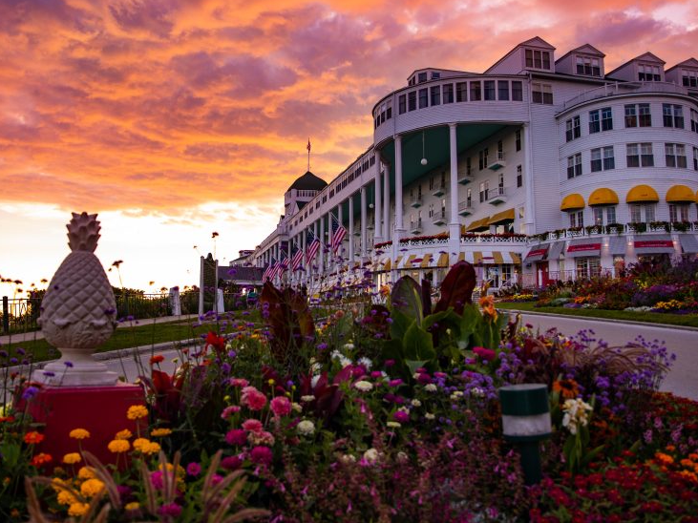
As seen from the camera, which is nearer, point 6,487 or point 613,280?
point 6,487

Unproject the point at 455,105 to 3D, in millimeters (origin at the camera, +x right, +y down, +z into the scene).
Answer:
(7765, -11391, 44552)

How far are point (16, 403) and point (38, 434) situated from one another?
2.61ft

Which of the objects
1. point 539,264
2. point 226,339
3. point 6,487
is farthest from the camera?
point 539,264

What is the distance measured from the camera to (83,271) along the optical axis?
4.08 meters

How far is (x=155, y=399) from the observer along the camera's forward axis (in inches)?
170

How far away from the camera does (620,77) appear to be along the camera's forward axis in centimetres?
5023

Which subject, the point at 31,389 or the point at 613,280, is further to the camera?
the point at 613,280

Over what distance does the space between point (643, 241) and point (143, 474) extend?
40.1m

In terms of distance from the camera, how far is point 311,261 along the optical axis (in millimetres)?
19618

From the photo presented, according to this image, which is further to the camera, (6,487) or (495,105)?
(495,105)

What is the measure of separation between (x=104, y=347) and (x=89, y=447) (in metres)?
10.7

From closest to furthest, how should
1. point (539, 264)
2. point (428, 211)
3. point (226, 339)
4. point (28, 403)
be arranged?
1. point (28, 403)
2. point (226, 339)
3. point (539, 264)
4. point (428, 211)

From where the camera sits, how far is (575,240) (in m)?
39.5

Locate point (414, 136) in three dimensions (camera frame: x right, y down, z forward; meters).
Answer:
(5.19, -9.89, 48.35)

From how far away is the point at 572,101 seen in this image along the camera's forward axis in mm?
44986

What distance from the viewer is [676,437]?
459 cm

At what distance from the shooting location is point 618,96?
4109 centimetres

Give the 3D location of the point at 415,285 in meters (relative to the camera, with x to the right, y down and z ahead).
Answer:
(0.70, 0.26, 6.54)

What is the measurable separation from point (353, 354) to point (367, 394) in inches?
50.9

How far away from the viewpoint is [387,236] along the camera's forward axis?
5542 centimetres

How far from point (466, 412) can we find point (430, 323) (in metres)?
2.03

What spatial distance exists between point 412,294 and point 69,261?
11.5 ft
